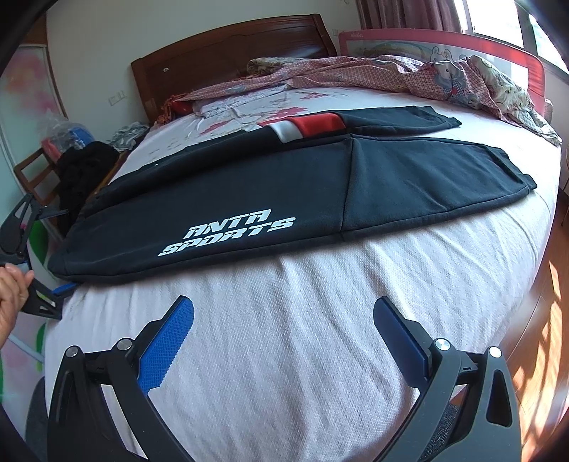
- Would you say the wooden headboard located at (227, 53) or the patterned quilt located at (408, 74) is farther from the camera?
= wooden headboard
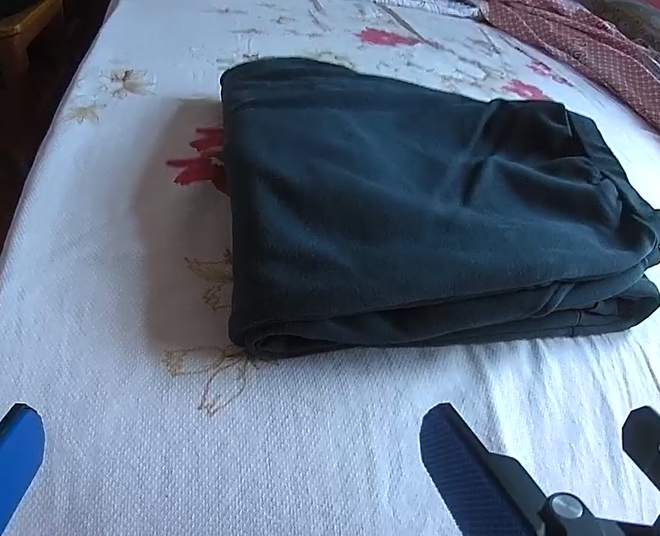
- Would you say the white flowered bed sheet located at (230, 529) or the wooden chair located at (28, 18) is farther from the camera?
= wooden chair
